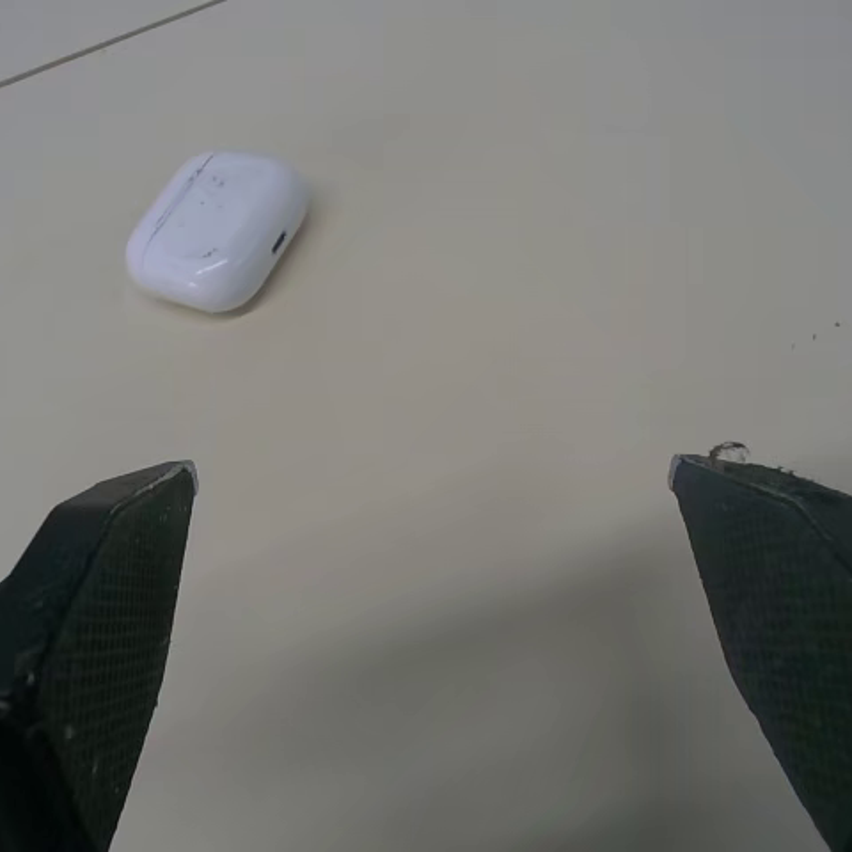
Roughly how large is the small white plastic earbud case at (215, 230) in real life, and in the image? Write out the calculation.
Real size ~ 4.4 cm
Edges: (172, 299), (263, 157)
Size in pixels = sqrt((263 - 172)**2 + (299 - 157)**2) = 169 px
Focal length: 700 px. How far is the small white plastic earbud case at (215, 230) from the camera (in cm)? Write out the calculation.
Depth = focal length * real size / size in pixels = 700 * 4.4 / 169 = 18.2 cm
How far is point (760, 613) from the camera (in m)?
0.078
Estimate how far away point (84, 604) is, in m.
0.064
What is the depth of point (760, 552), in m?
0.078
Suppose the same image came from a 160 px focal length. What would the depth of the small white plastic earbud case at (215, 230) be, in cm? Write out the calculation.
Depth = focal length * real size / size in pixels = 160 * 4.4 / 169 = 4.2 cm
